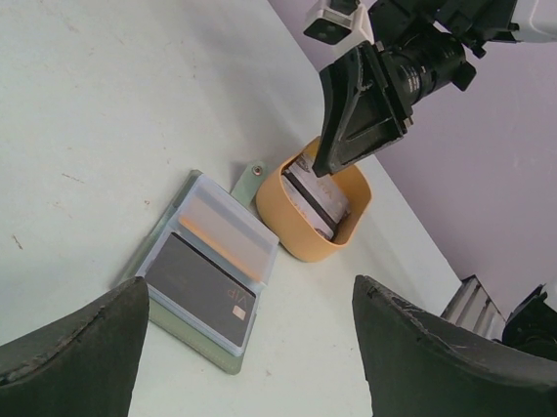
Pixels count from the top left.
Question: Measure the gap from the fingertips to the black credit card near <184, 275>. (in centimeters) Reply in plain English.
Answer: Measured from the fingertips, the black credit card near <184, 275> is 15.8 centimetres away.

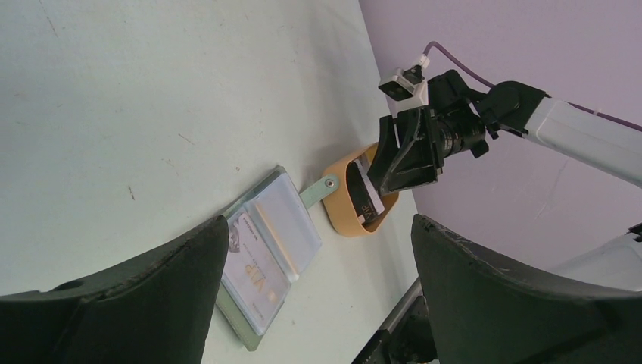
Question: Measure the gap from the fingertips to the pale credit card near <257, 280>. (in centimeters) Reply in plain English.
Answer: Measured from the fingertips, the pale credit card near <257, 280> is 15.7 centimetres away.

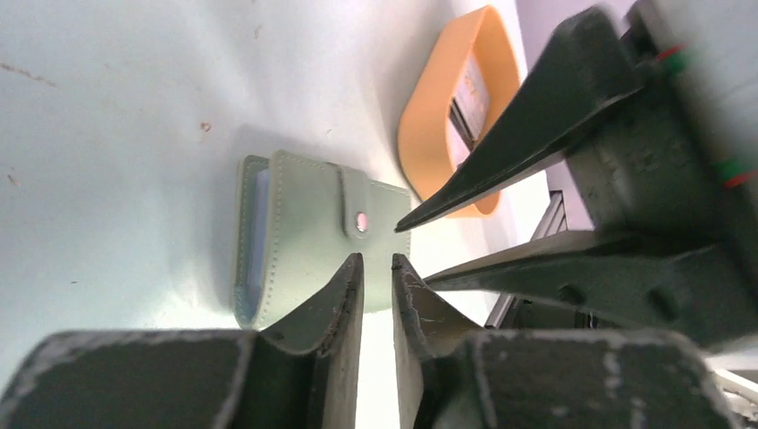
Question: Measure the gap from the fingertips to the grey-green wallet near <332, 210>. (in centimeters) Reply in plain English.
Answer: Measured from the fingertips, the grey-green wallet near <332, 210> is 4.7 centimetres away.

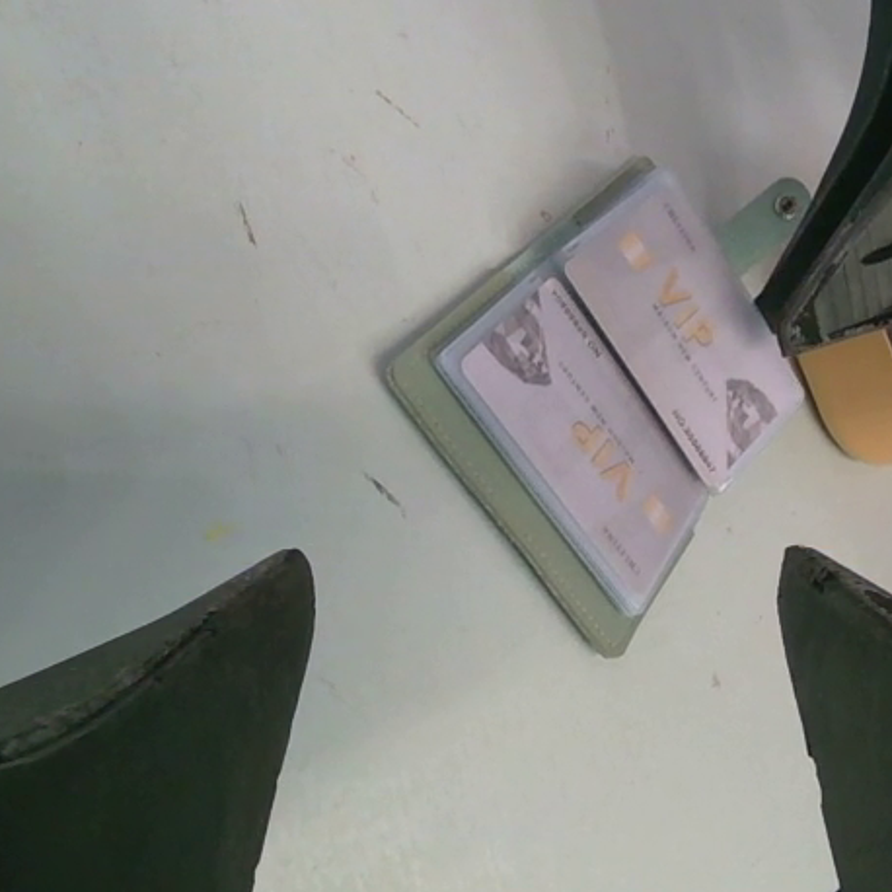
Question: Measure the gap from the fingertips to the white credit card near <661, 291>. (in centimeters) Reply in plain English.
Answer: Measured from the fingertips, the white credit card near <661, 291> is 15.6 centimetres away.

